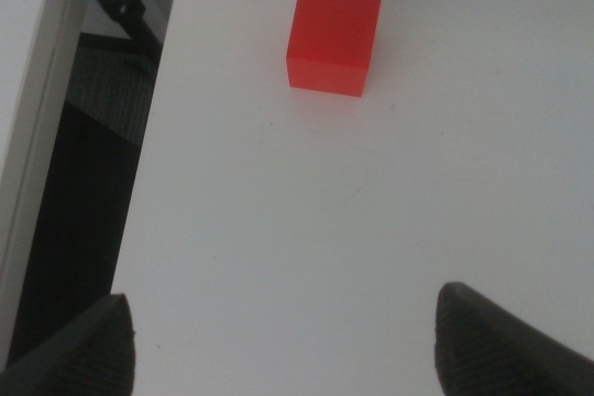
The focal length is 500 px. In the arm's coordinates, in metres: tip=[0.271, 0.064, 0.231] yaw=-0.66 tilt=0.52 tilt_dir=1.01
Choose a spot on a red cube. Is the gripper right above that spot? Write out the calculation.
Red cube: at (332, 34)
Where the gripper would land: (300, 293)
Error right in the image ~ 0.025 m
Error up in the image ~ 0.151 m
Image right, in the arm's axes = (cos(yaw), sin(yaw)) = (cos(-0.66), sin(-0.66)) = (0.790, -0.613)
Image up, in the arm's axes = (-sin(yaw), cos(yaw)) = (0.613, 0.790)
Move = error right * image right + error up * image up = 0.025 * (0.790, -0.613) + 0.151 * (0.613, 0.790) = (0.112, 0.104) m
Target = tip + move = (0.271, 0.064) + (0.112, 0.104) = (0.383, 0.168) m
Length of the move = sqrt(0.112**2 + 0.104**2) = 0.153 m
Lined up (within 0.02 m)? 0.153 >= 0.02, so no
